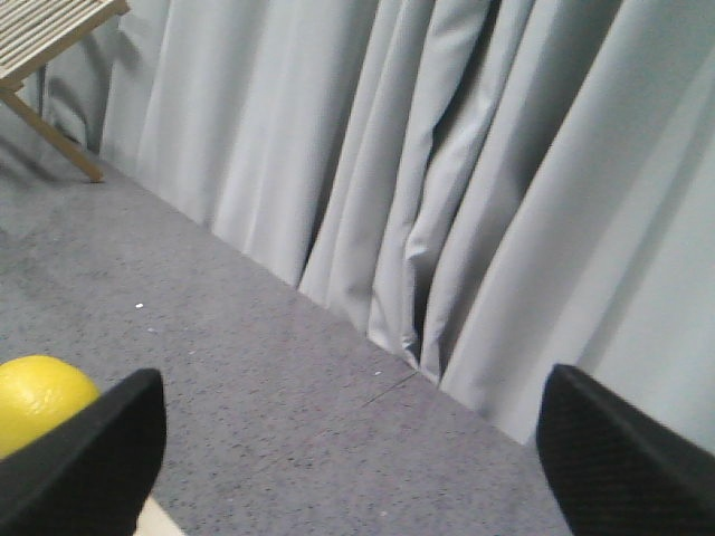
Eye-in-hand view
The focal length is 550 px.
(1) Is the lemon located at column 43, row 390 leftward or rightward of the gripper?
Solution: Left.
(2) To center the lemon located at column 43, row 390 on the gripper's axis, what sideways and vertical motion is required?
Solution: Left: 19.4 centimeters, down: 12.5 centimeters.
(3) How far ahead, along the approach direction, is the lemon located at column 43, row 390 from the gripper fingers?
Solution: 19.3 centimeters.
